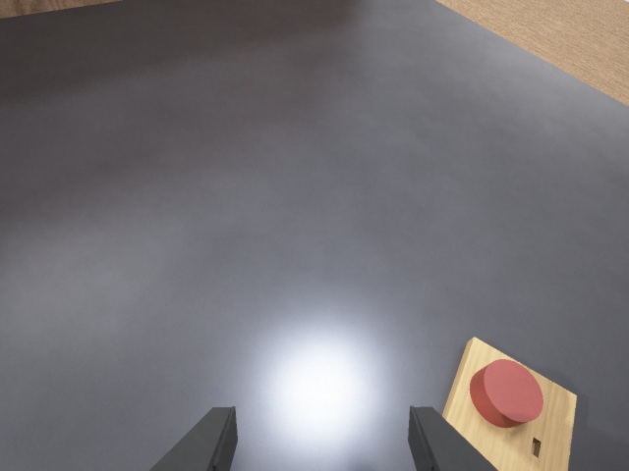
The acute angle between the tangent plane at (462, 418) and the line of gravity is 90°.
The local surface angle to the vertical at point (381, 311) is 90°.
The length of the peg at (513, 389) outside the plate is 0.016 m.
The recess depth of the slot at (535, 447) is 0.005 m.
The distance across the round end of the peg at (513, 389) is 0.030 m.
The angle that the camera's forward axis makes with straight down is 38°.
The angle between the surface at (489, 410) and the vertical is 0°.
